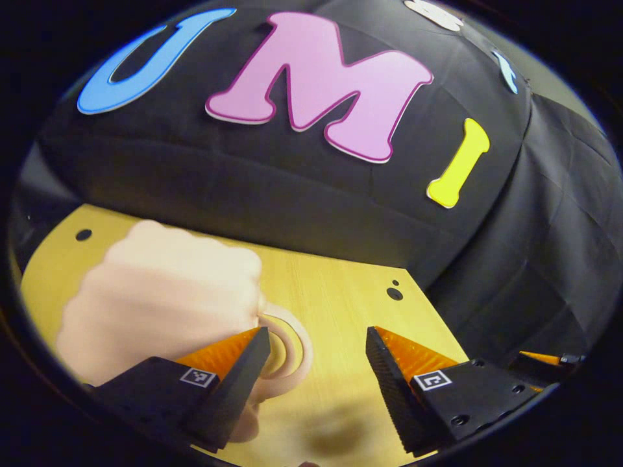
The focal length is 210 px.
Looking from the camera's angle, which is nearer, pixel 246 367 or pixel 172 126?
pixel 246 367

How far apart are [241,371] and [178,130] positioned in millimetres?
316

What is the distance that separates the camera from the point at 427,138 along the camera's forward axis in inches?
11.18

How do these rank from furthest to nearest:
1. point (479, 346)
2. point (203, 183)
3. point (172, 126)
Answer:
1. point (479, 346)
2. point (203, 183)
3. point (172, 126)

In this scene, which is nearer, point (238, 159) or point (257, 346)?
point (257, 346)

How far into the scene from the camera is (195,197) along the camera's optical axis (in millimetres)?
307

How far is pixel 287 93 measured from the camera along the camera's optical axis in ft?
0.69

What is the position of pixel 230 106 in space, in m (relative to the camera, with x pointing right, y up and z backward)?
(-0.107, 0.183, -0.207)

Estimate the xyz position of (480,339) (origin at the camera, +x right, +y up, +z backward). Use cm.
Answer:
(51.9, -37.7, -40.6)

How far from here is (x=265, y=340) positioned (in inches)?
4.93

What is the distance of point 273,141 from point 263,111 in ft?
0.17

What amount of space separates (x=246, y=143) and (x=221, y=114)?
6.1cm

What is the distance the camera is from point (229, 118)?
219 mm

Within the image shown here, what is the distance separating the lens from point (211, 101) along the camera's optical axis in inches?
7.72

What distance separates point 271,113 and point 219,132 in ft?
0.25

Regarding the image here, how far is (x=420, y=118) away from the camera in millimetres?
258

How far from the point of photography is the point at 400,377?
0.217 ft
